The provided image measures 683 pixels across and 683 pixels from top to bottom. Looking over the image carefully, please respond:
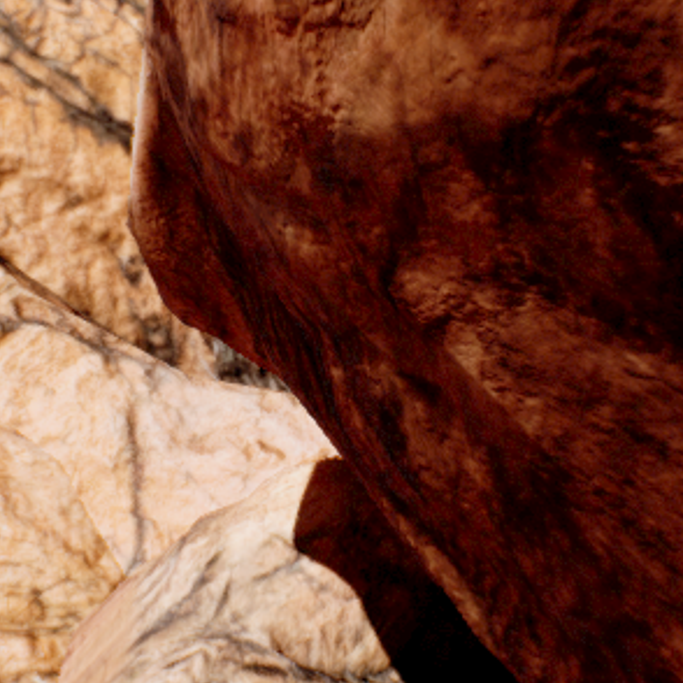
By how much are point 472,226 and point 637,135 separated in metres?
0.68

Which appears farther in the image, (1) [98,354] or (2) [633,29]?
(1) [98,354]

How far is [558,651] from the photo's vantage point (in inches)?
152

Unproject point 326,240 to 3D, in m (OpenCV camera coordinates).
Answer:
(-0.07, -0.41, 3.00)

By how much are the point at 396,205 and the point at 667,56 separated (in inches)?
41.9

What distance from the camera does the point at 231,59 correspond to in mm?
2813

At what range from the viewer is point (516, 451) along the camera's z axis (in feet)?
9.28

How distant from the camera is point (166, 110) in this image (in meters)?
4.31

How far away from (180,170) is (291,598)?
8.94 metres

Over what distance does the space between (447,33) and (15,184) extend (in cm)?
2241

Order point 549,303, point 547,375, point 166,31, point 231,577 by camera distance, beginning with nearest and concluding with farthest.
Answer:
point 549,303 → point 547,375 → point 166,31 → point 231,577

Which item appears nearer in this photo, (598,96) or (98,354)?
(598,96)

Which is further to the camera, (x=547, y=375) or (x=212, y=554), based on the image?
(x=212, y=554)

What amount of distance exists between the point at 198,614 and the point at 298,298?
32.0 ft

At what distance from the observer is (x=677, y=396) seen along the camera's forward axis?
80.4 inches

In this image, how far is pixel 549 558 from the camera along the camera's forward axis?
3.10 metres

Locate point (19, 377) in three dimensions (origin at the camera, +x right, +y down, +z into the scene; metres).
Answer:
(-8.25, 0.90, 18.61)

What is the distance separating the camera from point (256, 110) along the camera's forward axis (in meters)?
2.80

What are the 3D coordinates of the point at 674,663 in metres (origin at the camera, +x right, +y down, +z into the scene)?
(1.15, 1.11, 2.66)

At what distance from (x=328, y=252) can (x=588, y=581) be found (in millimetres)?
1631

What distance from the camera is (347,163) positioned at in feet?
8.28

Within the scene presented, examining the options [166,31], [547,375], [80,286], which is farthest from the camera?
[80,286]

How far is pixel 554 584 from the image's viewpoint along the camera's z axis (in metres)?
3.24
